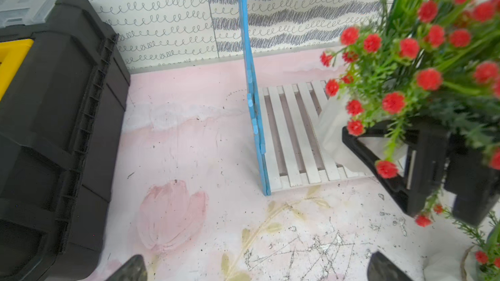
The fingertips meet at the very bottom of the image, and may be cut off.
Q: in the gripper frame, how should the end effector translate to align with the red-flowered plant at (473, 78), in centimeters? Answer: 10 centimeters right and 6 centimeters up.
Is the fingertip distance to the black toolbox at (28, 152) shorter than 20 centimeters? Answer: no
Compute the distance along the gripper's forward axis from the finger tips to the red-flowered plant at (473, 78). Measure in centimeters. Answer: Close to 5 centimeters.
